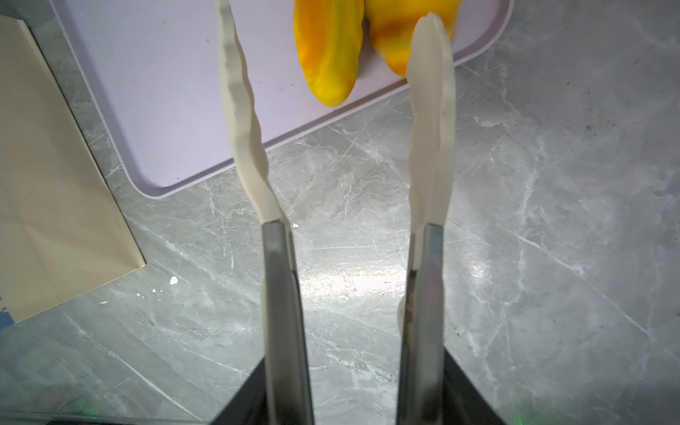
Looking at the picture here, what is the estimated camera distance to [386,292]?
0.764 feet

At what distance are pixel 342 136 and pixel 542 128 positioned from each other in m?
0.16

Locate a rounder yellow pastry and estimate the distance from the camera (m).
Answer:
(395, 37), 0.158 m

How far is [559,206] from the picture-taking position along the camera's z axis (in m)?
0.19

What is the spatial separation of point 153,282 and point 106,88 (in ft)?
0.68

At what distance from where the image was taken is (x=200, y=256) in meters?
0.27

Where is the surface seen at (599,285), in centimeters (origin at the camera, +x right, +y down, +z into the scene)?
(20.0, 6.2, 19.5)

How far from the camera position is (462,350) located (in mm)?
228

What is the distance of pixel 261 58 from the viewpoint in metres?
0.21

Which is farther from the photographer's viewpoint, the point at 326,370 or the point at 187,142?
the point at 326,370

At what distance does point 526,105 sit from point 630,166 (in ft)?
0.29

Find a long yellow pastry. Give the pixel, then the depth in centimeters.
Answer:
(326, 55), 14.9 centimeters

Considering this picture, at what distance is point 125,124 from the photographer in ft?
0.83

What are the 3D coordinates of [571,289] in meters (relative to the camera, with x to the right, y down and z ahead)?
(0.180, 0.067, 0.200)

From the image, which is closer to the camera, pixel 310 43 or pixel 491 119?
pixel 310 43

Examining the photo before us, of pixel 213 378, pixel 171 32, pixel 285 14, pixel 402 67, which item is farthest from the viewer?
pixel 213 378

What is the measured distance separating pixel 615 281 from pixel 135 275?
0.49 meters

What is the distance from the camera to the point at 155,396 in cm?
33.0

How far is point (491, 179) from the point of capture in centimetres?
19.7
